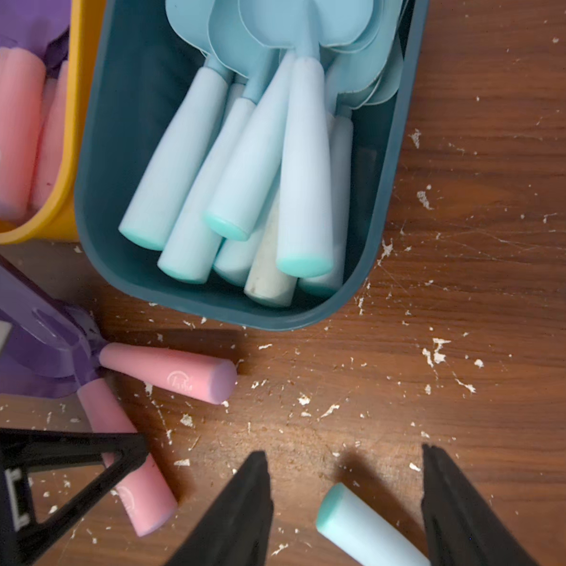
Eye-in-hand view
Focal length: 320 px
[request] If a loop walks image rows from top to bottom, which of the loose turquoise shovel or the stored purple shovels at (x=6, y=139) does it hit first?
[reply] The stored purple shovels.
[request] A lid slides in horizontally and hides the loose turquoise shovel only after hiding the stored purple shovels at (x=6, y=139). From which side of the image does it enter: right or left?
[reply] Left.
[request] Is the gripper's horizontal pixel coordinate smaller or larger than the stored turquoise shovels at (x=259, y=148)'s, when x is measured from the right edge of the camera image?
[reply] Smaller.
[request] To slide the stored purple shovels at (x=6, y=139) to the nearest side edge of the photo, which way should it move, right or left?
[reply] Left.
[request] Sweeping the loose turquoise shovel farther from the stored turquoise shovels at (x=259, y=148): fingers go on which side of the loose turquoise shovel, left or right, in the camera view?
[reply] Left.
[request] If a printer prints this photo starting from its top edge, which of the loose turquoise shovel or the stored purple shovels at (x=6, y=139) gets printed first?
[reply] The stored purple shovels.
